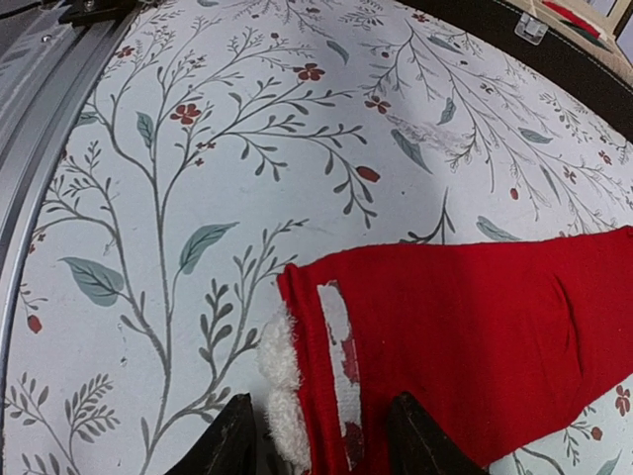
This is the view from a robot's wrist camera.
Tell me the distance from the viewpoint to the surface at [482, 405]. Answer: 9.9 cm
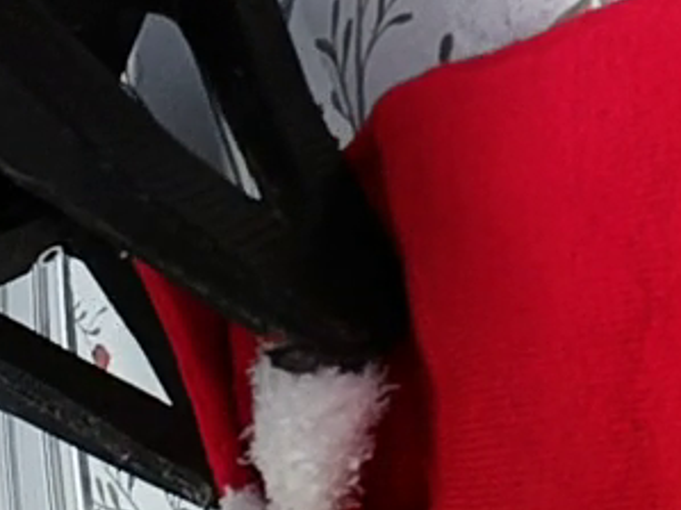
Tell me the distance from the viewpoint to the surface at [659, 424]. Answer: 7.1 cm
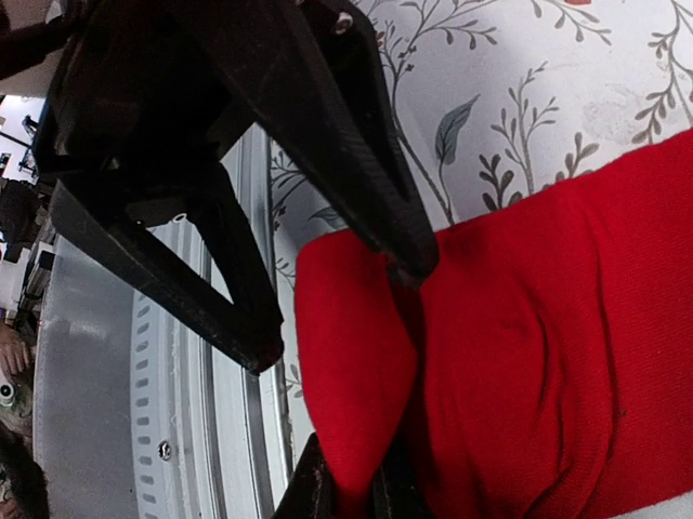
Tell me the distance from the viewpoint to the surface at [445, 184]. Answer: 11.2 cm
